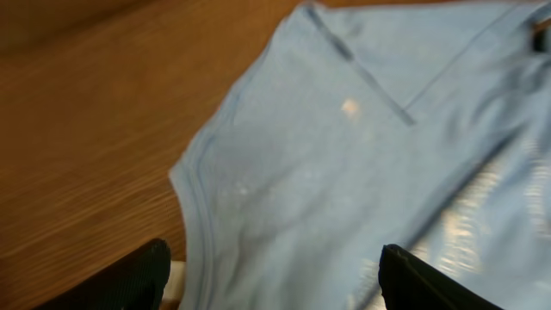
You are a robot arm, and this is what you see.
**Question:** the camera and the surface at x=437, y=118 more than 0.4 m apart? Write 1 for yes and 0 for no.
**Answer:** 0

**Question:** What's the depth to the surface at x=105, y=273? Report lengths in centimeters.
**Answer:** 6.7 cm

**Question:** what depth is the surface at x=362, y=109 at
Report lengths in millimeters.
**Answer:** 246 mm

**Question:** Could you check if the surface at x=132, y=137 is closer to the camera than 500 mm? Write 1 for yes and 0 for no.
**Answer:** 1

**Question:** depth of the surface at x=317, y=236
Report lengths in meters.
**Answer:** 0.221 m

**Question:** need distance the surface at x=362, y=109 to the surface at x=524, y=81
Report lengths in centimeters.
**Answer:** 16.0 cm

